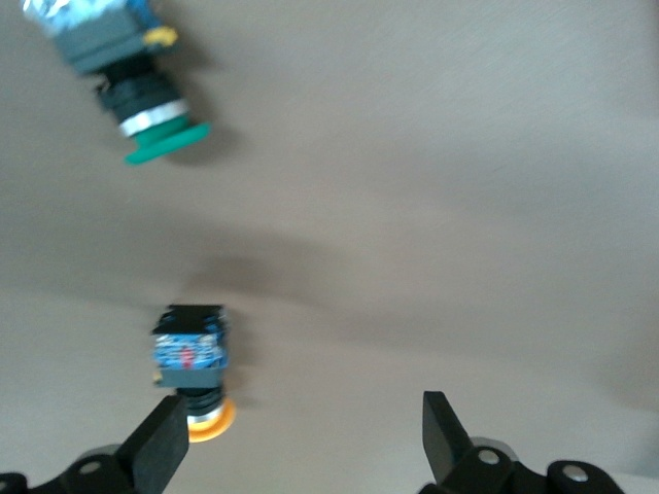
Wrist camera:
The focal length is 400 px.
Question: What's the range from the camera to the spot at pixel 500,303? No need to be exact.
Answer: Approximately 25 centimetres.

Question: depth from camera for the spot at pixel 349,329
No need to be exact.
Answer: It's 25 centimetres away.

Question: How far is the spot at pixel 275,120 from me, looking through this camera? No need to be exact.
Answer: Somewhere near 19 centimetres.

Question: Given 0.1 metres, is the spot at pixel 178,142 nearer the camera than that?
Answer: No.

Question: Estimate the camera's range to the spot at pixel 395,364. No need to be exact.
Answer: It's roughly 26 centimetres from the lens.

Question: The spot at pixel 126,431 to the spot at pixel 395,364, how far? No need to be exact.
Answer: Around 20 centimetres.

